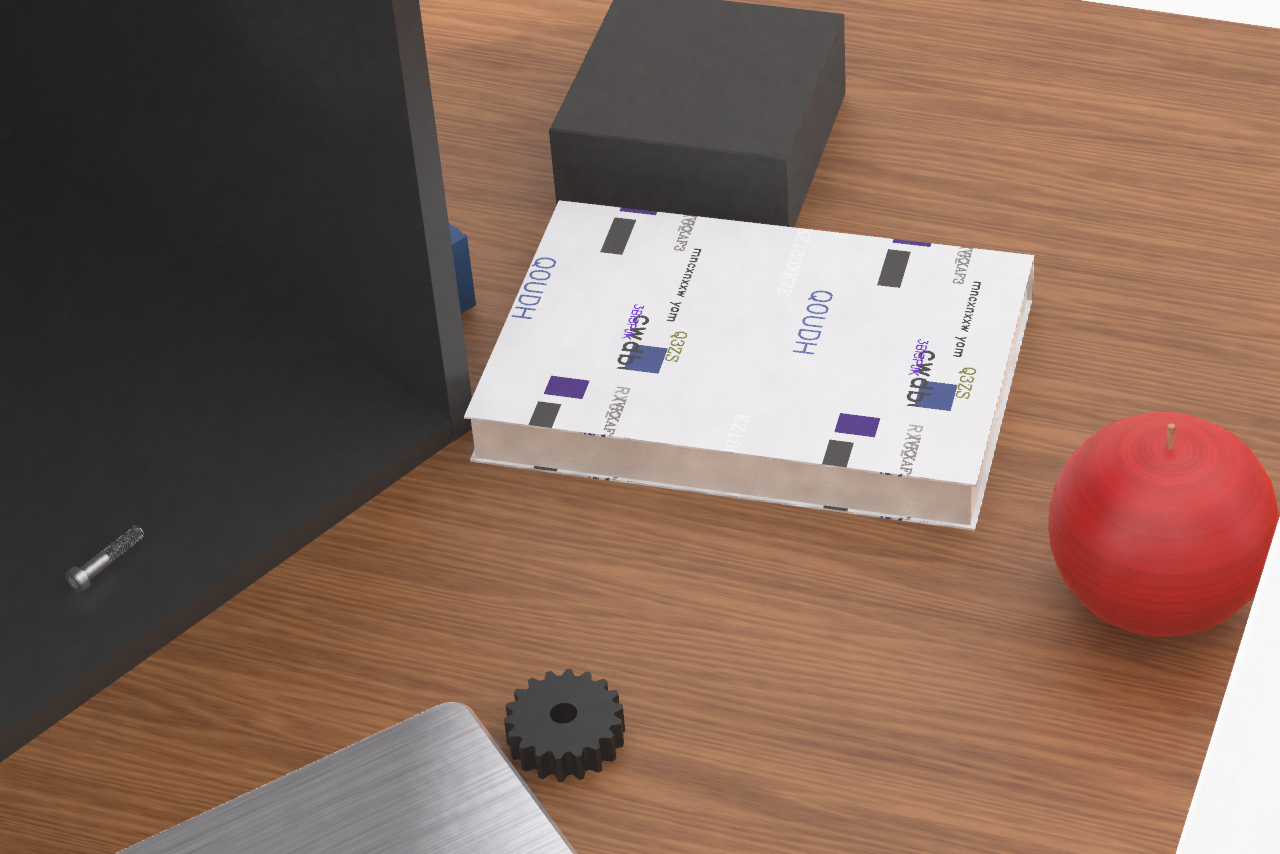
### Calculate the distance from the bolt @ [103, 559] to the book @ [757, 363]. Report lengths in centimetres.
25.9 centimetres.

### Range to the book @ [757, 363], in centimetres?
114.3 centimetres.

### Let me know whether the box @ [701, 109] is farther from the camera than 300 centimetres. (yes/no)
No.

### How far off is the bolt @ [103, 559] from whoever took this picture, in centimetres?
109.3 centimetres.

